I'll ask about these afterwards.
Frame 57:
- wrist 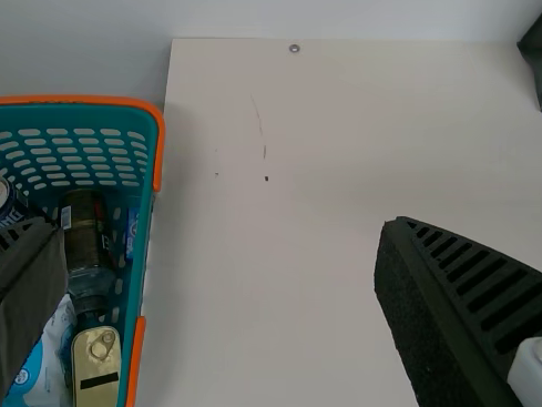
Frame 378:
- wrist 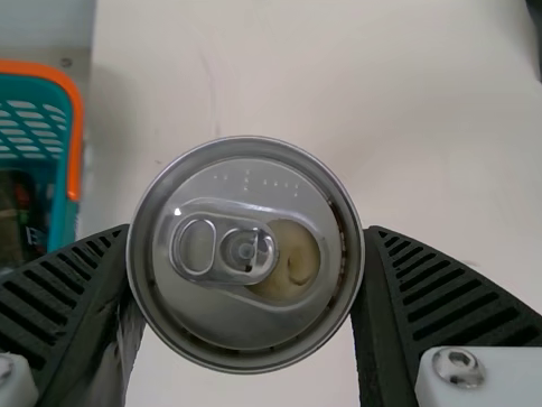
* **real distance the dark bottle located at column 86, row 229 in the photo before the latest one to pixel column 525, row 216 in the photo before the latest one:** 53 centimeters
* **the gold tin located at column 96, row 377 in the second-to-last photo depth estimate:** 48 centimeters
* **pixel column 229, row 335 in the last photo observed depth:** 11 centimeters
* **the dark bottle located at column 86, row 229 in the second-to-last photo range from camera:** 54 centimeters
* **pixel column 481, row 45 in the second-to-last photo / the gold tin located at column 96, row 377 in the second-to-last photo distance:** 66 centimeters
